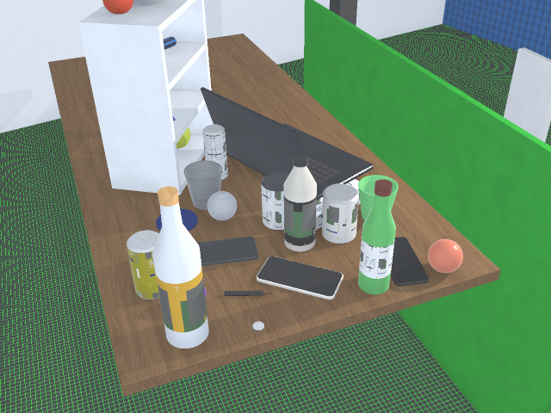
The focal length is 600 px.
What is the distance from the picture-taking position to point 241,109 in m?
1.368

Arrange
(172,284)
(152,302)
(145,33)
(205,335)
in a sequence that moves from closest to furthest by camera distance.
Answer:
(172,284) < (205,335) < (152,302) < (145,33)

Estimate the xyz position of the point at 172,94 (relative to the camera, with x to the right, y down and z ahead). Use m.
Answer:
(-0.270, -0.295, 1.574)

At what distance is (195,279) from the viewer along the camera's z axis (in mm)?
971

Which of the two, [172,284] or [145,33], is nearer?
[172,284]

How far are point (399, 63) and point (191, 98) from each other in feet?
2.339

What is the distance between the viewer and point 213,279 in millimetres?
1190

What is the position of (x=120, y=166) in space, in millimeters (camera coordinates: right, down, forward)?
(-368, -95, 1428)

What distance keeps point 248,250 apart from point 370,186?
1.054ft

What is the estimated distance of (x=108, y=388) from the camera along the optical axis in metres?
2.006

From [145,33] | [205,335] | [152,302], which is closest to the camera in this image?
[205,335]

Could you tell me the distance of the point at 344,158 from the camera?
1547mm

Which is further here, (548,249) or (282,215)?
(548,249)

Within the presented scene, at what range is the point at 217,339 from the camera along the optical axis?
1058 millimetres

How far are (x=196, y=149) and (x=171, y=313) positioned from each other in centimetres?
68.5

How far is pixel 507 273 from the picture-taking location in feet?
5.299

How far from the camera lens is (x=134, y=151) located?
1394 mm

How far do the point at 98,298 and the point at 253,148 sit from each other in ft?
4.036

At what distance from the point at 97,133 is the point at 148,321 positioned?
79.4cm

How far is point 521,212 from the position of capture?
1.510 meters

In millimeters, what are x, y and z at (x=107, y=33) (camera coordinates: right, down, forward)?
(-349, -358, 1241)

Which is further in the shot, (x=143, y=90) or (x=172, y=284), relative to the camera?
(x=143, y=90)

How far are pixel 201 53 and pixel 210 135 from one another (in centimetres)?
22.6
